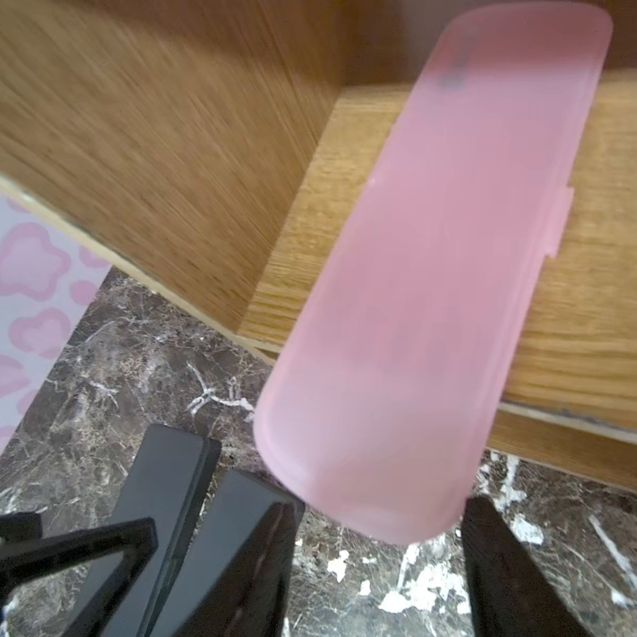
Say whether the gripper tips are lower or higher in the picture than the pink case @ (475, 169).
In the picture, the gripper tips appear lower than the pink case @ (475, 169).
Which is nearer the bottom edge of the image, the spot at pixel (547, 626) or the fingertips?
The spot at pixel (547, 626) is closer to the bottom edge than the fingertips.
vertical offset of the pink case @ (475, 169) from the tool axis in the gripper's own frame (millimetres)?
The up/down move of the end effector in its own frame that lines it up with the pink case @ (475, 169) is 74 millimetres up.
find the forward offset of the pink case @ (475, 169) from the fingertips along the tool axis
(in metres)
For the fingertips to be even with the pink case @ (475, 169), the arm must advance 0.09 metres.
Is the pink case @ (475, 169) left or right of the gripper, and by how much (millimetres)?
The off-center distance of the pink case @ (475, 169) from the gripper centerline is 36 millimetres right.
